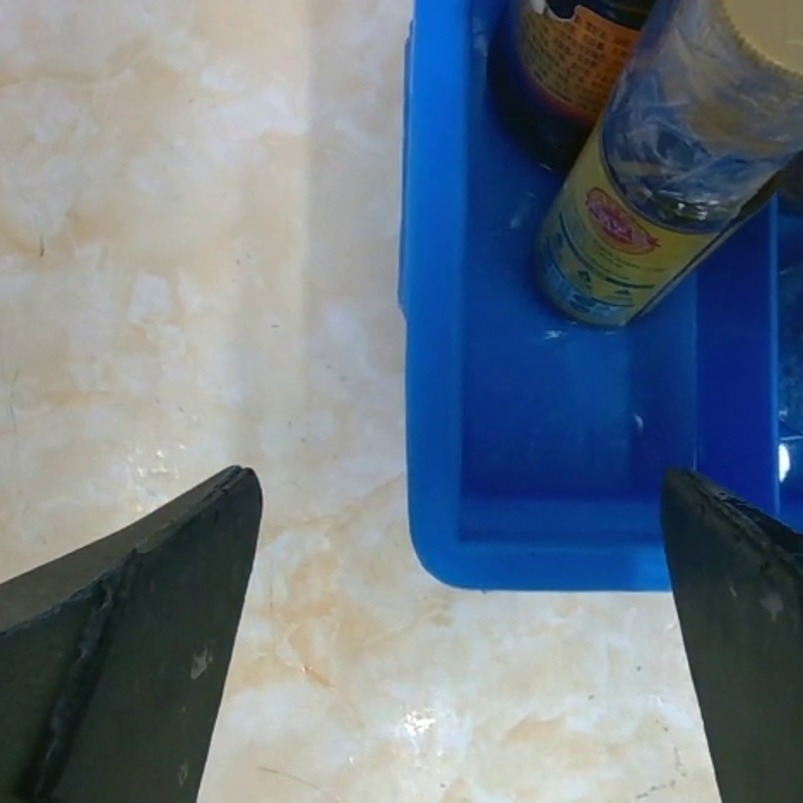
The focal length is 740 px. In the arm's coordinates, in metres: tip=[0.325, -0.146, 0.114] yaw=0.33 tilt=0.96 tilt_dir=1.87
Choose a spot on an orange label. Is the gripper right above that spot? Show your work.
Orange label: at (574, 48)
Spot straight below the gripper: (454, 485)
Offset right in the image ≈ 0.028 m
Offset up in the image ≈ 0.099 m
Image right, in the arm's axes = (cos(yaw), sin(yaw)) = (cos(0.33), sin(0.33)) = (0.946, 0.324)
Image up, in the arm's axes = (-sin(yaw), cos(yaw)) = (-0.324, 0.946)
Move = offset right × image right + offset up × image up = 0.028 × (0.946, 0.324) + 0.099 × (-0.324, 0.946) = (-0.006, 0.103) m
New position = tip + move = (0.325, -0.146) + (-0.006, 0.103) = (0.319, -0.043) m
Distance to move = √((-0.006)² + 0.103²) = 0.103 m
Lined up (within 0.02 m)? 0.103 ≥ 0.02, so no
